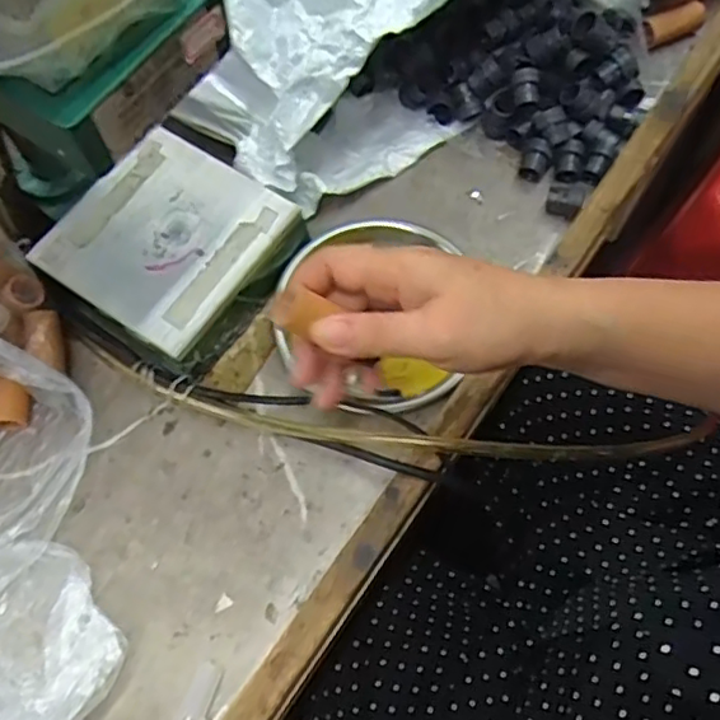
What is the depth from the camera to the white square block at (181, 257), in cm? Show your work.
Edge pixels: (232, 166), (101, 313)
Actual span parallel to the image plane ≈ 12.6 cm
Apparent span = sqrt((232 - 101)^2 + (313 - 166)^2) = 197 px
Focal length ≈ 720 px
Distance = focal length * actual span / apparent span = 720 * 12.6 / 197 = 46.1 cm
